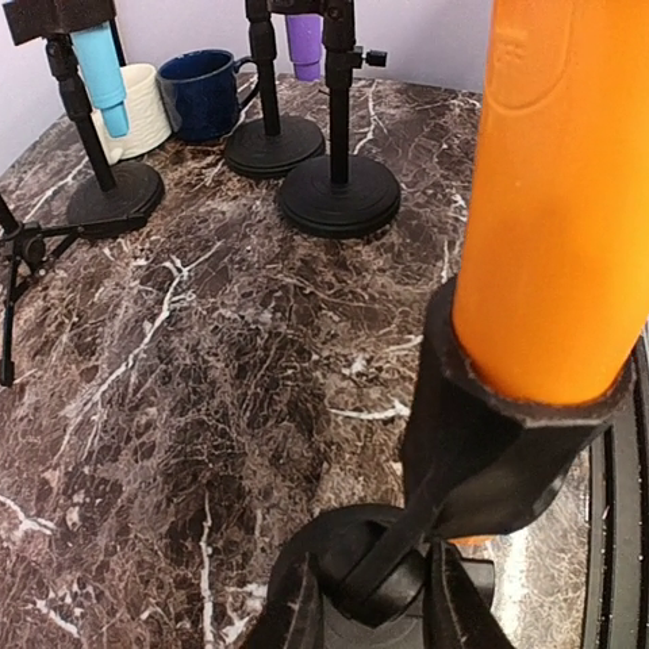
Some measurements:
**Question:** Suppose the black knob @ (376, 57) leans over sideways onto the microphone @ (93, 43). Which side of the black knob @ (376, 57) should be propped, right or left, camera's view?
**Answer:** Left

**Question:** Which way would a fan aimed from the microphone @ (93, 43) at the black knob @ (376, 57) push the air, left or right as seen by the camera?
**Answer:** Right

